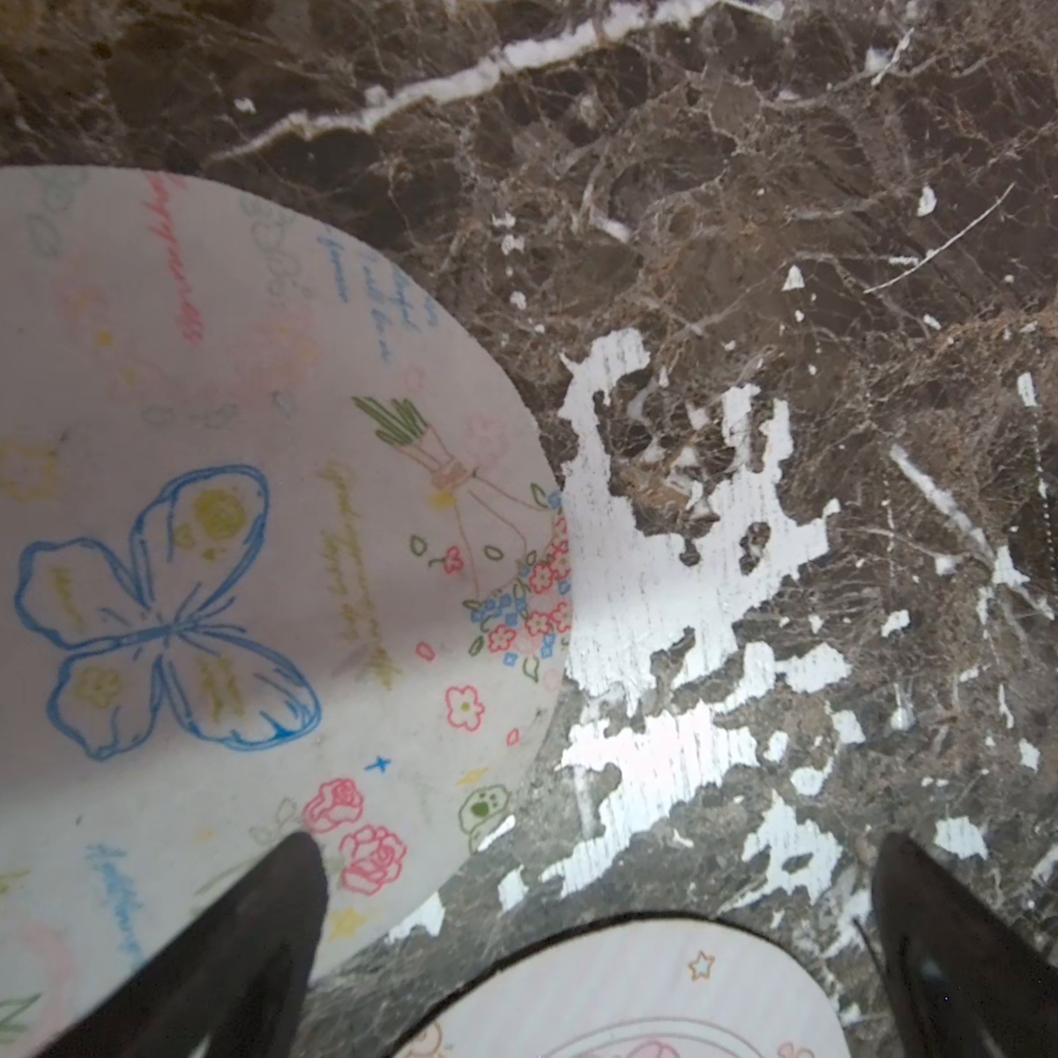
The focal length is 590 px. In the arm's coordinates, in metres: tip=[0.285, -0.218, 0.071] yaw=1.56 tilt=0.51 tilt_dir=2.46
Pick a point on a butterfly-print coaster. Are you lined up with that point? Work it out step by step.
Butterfly-print coaster: at (133, 550)
Going straight down, the gripper lands at: (524, 719)
Offset right in the image: about -0.081 m
Offset up in the image: about 0.043 m
Image right, in the arm's axes = (cos(yaw), sin(yaw)) = (cos(1.56), sin(1.56)) = (0.011, 1.000)
Image up, in the arm's axes = (-sin(yaw), cos(yaw)) = (-1.000, 0.011)
Move = offset right * image right + offset up * image up = -0.081 * (0.011, 1.000) + 0.043 * (-1.000, 0.011) = (-0.044, -0.081) m
New position = tip + move = (0.285, -0.218) + (-0.044, -0.081) = (0.241, -0.299) m
Length of the move = sqrt((-0.044)^2 + (-0.081)^2) = 0.092 m
Lined up (within 0.02 m)? 0.092 >= 0.02, so no
